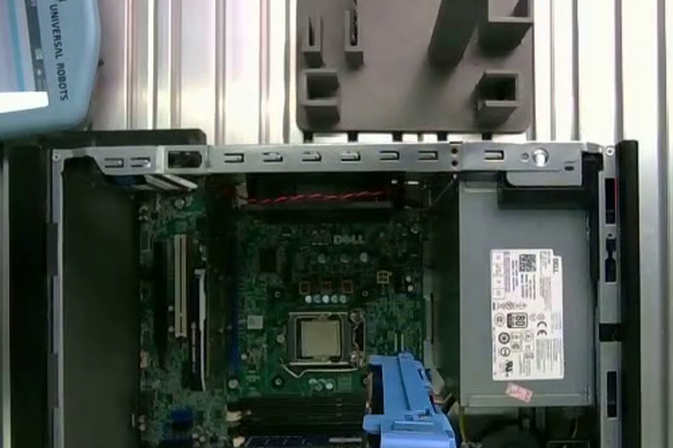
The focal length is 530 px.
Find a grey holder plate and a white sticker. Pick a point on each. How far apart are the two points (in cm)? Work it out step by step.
Grey holder plate: pixel (376, 74), depth ≈ 46.6 cm
White sticker: pixel (525, 276), depth ≈ 31.6 cm
Difference across the image ≈ 19.6 cm
Depth difference = 46.6 - 31.6 = 15.0 cm
Total distance = √(difference across the image² + depth difference²) = √(19.6² + 15.0²) = 24.7 cm
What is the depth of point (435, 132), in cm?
47.0
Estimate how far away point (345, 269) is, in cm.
45.6
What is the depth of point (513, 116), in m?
0.469
